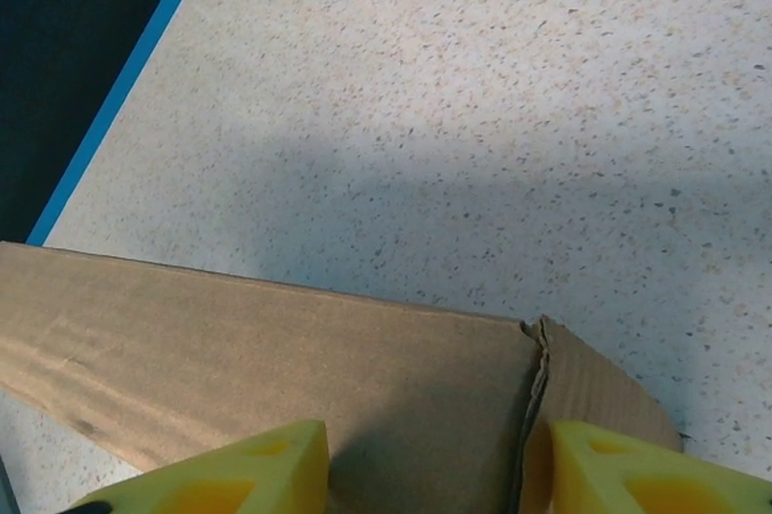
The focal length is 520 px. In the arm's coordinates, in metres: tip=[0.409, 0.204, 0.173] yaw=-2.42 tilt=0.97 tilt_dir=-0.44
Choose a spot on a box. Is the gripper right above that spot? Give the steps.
Box: at (169, 364)
Spot straight below the gripper: (434, 446)
Offset right in the picture: about -0.084 m
Offset up in the picture: about 0.024 m
Picture right, in the arm's axes = (cos(yaw), sin(yaw)) = (cos(-2.42), sin(-2.42)) = (-0.751, -0.661)
Picture up, in the arm's axes = (-sin(yaw), cos(yaw)) = (0.661, -0.751)
Move = offset right * picture right + offset up * picture up = -0.084 * (-0.751, -0.661) + 0.024 * (0.661, -0.751) = (0.079, 0.038) m
Goal = tip + move = (0.409, 0.204) + (0.079, 0.038) = (0.488, 0.242) m
Distance to move = sqrt(0.079^2 + 0.038^2) = 0.088 m
Lined up (within 0.02 m)? 0.088 >= 0.02, so no
